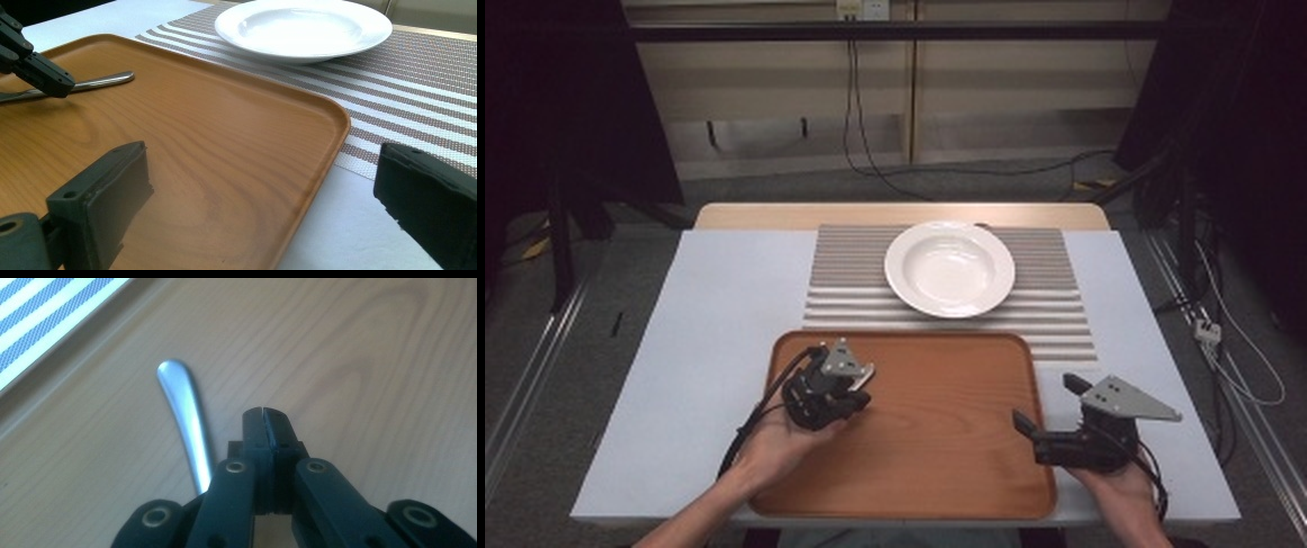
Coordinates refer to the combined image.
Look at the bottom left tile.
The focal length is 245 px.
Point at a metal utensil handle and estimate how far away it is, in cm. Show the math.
Location: (182, 406)
Endpoints: (179, 428), (204, 419)
Span in pixels = sqrt((204 - 179)^2 + (428 - 419)^2) = 27 px
True span ≈ 1.3 cm
Depth = focal length * true span / span in pixels = 245 * 1.3 / 27 = 11.8 cm
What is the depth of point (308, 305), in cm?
15.5
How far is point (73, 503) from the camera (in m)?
0.114
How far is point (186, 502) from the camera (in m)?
0.113
